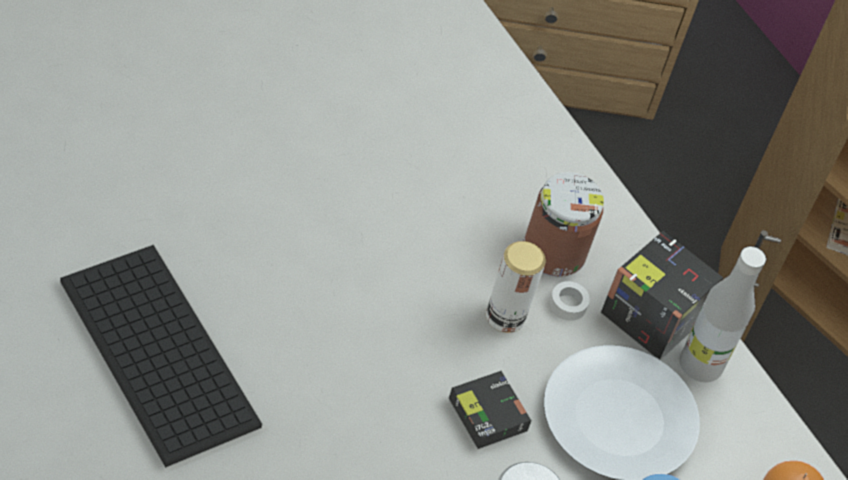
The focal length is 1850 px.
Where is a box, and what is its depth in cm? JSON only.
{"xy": [489, 409], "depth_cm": 229.5}
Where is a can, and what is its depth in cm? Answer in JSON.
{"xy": [515, 286], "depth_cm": 232.2}
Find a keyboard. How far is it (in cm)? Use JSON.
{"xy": [160, 355], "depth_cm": 228.0}
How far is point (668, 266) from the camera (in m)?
2.389
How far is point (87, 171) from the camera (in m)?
2.460
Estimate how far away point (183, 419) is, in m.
2.232
